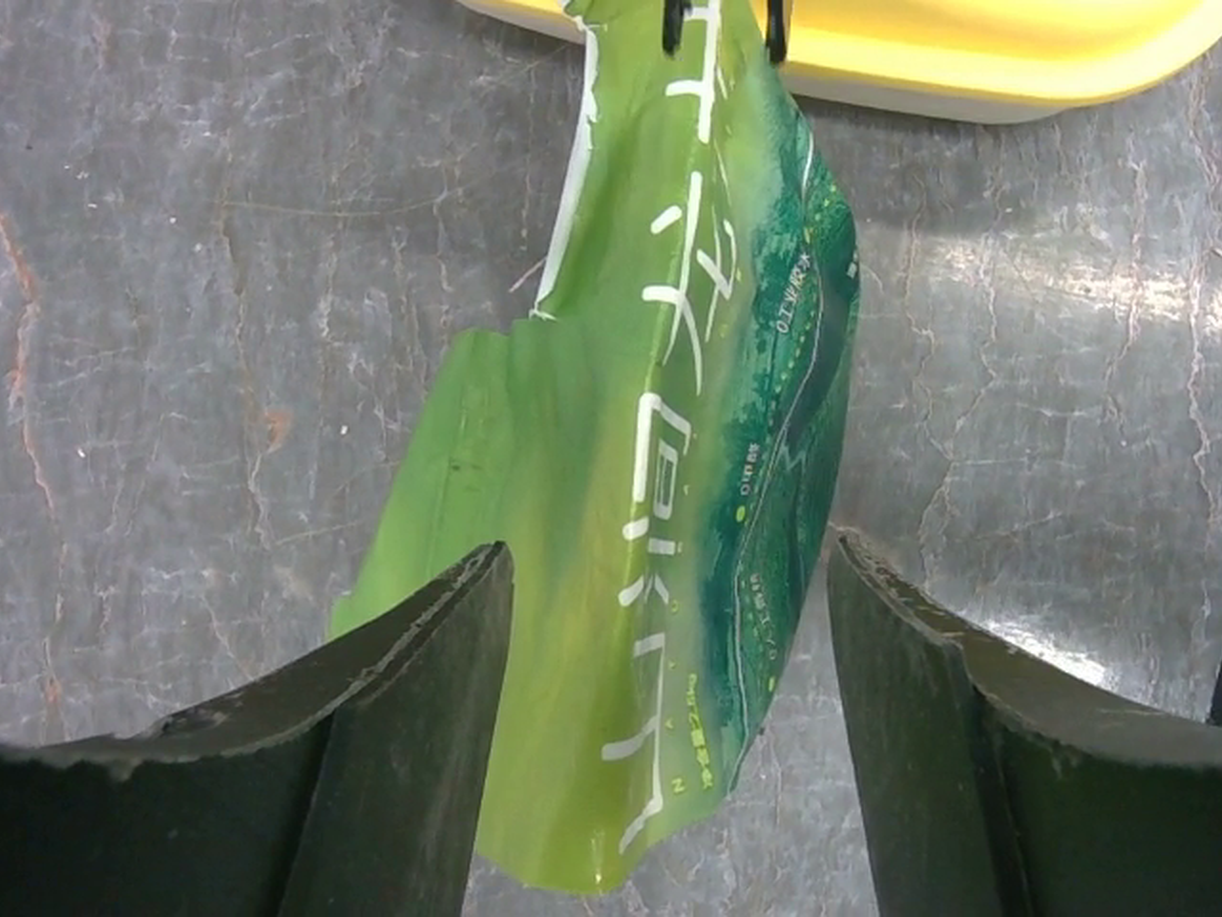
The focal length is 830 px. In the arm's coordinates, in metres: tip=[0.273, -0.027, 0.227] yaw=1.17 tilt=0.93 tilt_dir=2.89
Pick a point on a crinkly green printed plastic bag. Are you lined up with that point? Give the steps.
Crinkly green printed plastic bag: pixel (625, 447)
Spot straight below the gripper: (728, 538)
Error right in the image ≈ -0.013 m
Error up in the image ≈ 0.022 m
Image right, in the arm's axes = (cos(yaw), sin(yaw)) = (cos(1.17), sin(1.17)) = (0.390, 0.921)
Image up, in the arm's axes = (-sin(yaw), cos(yaw)) = (-0.921, 0.390)
Move = error right × image right + error up × image up = -0.013 × (0.390, 0.921) + 0.022 × (-0.921, 0.390) = (-0.025, -0.003) m
New position = tip + move = (0.273, -0.027) + (-0.025, -0.003) = (0.248, -0.030) m
Distance to move = √((-0.025)² + (-0.003)²) = 0.025 m
Lined up (within 0.02 m)? 0.025 ≥ 0.02, so no
